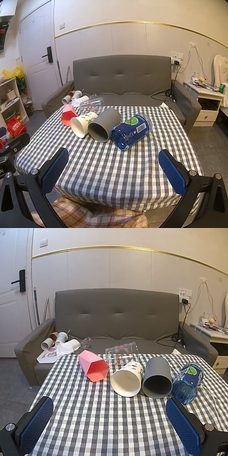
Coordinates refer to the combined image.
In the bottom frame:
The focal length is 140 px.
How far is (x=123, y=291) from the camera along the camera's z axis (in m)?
1.15

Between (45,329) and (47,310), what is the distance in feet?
1.04

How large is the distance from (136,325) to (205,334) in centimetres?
67.0

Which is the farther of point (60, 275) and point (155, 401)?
point (60, 275)

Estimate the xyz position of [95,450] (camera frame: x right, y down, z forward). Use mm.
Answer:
(-30, 179, 177)

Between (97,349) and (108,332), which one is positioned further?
(108,332)

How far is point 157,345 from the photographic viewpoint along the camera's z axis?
1.10 meters

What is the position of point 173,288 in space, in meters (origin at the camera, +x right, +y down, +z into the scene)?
(0.591, -0.544, 1.211)

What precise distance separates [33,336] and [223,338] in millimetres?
1627

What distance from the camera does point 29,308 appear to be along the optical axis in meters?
1.23

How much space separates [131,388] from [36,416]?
0.26 meters

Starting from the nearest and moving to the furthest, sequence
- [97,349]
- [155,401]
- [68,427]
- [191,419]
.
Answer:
[191,419], [68,427], [155,401], [97,349]

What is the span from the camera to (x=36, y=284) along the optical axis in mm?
1151

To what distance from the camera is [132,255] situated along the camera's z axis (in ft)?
3.60

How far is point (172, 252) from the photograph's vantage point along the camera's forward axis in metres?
1.07

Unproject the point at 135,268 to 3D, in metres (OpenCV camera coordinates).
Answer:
(0.202, -0.694, 1.145)

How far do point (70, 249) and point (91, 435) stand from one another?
140.7 centimetres

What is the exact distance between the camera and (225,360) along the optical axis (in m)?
1.14

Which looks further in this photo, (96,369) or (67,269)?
(67,269)

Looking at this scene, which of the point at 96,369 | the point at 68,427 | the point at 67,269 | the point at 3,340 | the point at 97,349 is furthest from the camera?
the point at 3,340

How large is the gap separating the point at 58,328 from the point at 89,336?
309mm

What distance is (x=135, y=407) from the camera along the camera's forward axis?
0.28 meters

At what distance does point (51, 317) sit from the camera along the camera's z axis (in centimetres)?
128.3
